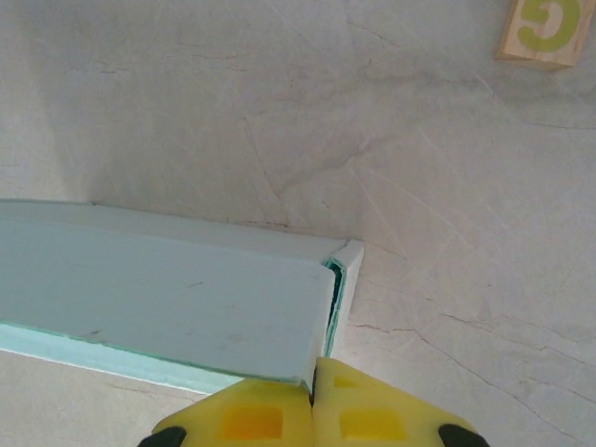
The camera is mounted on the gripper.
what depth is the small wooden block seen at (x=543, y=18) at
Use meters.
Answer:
0.16
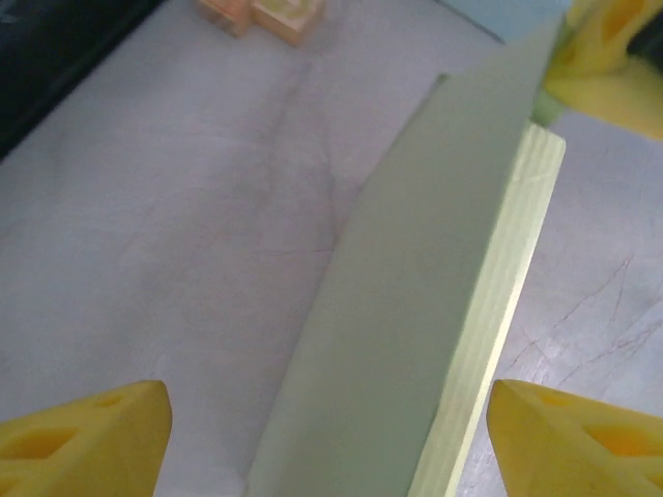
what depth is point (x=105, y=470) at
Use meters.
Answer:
0.07
